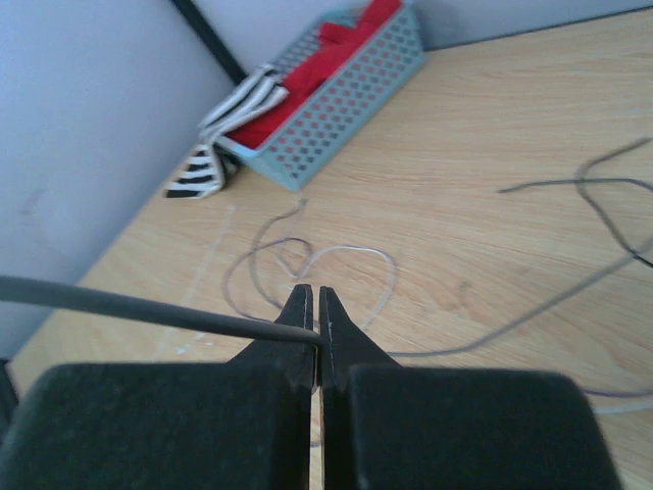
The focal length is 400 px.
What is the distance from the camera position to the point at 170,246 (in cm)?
61.9

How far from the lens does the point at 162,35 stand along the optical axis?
817 millimetres

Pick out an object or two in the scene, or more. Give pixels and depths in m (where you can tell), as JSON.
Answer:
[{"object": "dark wire", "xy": [154, 307]}, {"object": "teal perforated basket", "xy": [347, 102], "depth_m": 0.509}]

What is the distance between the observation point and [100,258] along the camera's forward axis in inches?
29.12

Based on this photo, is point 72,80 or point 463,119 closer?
point 463,119

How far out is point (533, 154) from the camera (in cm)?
35.5

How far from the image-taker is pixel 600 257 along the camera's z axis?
26.8 cm

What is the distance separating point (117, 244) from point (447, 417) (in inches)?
31.43

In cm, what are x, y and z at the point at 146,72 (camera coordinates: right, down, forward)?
(-33.6, -34.2, 80.3)

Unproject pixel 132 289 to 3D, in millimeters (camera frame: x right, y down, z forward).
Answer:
(-274, 68, 603)

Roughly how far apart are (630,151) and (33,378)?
2.555ft

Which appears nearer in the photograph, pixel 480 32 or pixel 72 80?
pixel 480 32

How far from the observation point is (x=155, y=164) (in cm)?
83.9

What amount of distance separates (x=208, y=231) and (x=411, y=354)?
38.0cm

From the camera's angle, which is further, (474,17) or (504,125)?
(474,17)

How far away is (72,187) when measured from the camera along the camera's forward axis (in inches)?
29.49

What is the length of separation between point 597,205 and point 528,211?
0.160ft

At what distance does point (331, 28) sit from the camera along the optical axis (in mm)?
622
